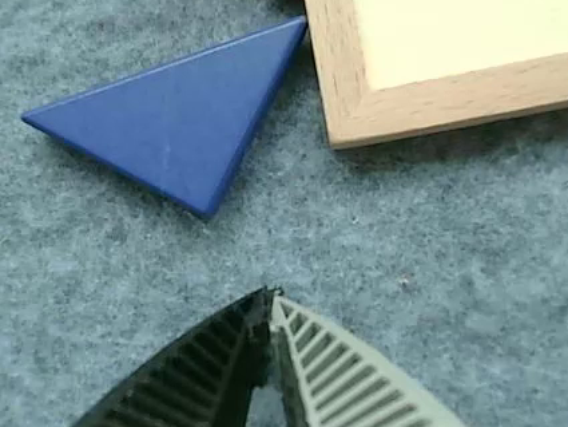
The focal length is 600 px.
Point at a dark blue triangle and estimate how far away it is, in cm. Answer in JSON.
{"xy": [174, 125], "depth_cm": 12.8}
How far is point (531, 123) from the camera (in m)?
0.131
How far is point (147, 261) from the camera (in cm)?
13.7
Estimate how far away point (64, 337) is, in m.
0.138
